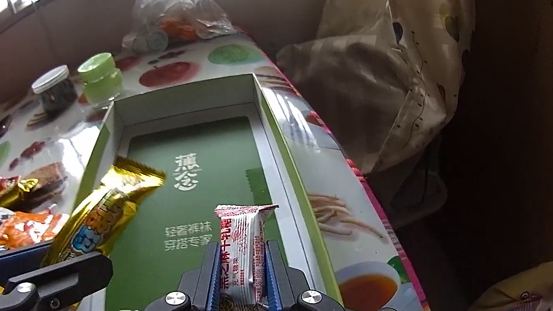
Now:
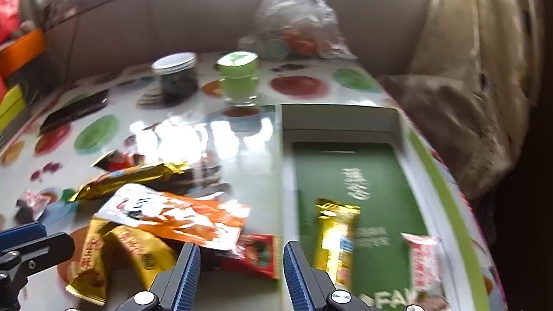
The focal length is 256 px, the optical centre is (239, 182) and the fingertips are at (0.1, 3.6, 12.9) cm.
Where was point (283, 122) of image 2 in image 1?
[116, 117]
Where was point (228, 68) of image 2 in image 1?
[86, 74]
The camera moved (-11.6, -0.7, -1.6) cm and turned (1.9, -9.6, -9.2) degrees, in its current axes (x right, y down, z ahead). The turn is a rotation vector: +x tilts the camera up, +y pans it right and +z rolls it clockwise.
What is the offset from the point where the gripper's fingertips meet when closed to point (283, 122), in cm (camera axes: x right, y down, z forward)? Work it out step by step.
Same point in image 1: (116, 117)
Lens distortion: too large to triangulate
Depth by eye ≈ 27.8 cm
Right of the camera ≈ 5.0 cm
Down from the camera ≈ -6.7 cm
Offset = (right, down, depth) - fingertips = (5.0, -6.7, 27.8) - (0.1, 3.6, 12.9) = (4.9, -10.3, 14.9) cm
Is that point where the fingertips would close? no
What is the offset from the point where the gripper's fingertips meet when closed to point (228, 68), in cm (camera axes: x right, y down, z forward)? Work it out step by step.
Same point in image 1: (86, 74)
Lens distortion: too large to triangulate
Depth by eye ≈ 31.8 cm
Right of the camera ≈ -1.4 cm
Down from the camera ≈ -15.2 cm
Offset = (right, down, depth) - fingertips = (-1.4, -15.2, 31.8) - (0.1, 3.6, 12.9) = (-1.5, -18.8, 18.9) cm
Is that point where the fingertips would close? no
